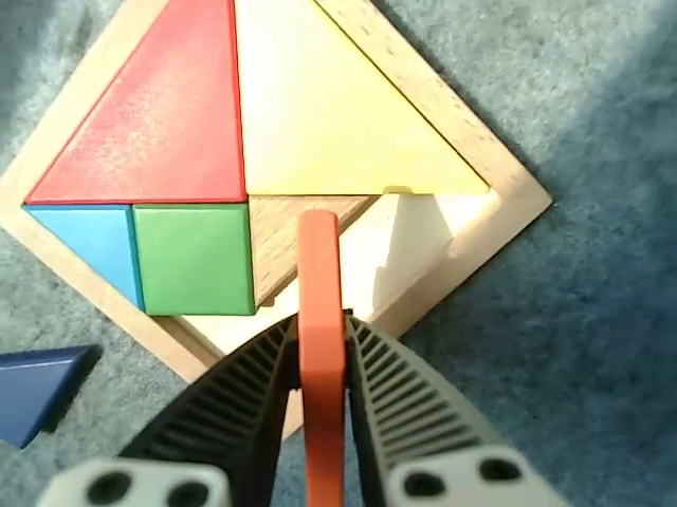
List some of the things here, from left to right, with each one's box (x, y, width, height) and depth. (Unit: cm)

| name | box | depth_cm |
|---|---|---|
| wooden puzzle tray | [0, 0, 551, 381] | 13.8 |
| dark blue block | [0, 346, 93, 102] | 16.2 |
| light blue triangle block | [24, 205, 120, 104] | 14.4 |
| red triangle block | [26, 0, 219, 204] | 13.3 |
| green square block | [133, 204, 122, 112] | 14.4 |
| yellow triangle block | [235, 0, 253, 195] | 12.9 |
| natural wood triangle block | [250, 195, 121, 109] | 13.9 |

